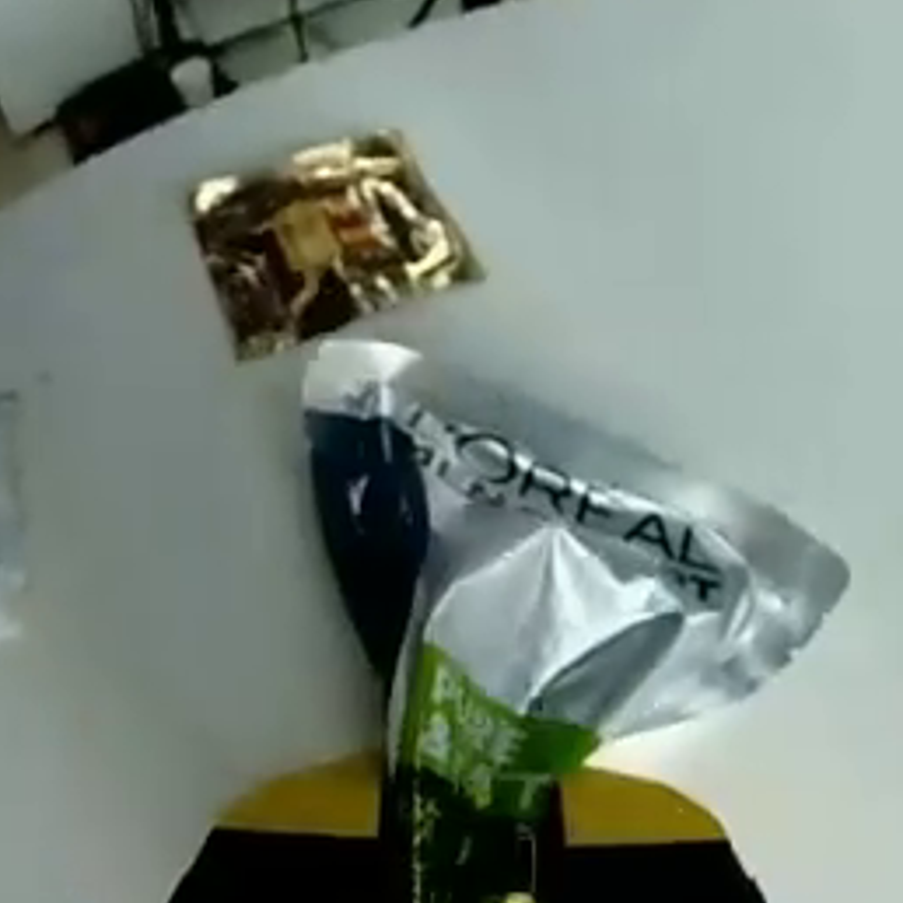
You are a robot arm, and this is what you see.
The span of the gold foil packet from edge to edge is 6.2 cm.
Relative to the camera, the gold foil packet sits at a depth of 18.2 cm.
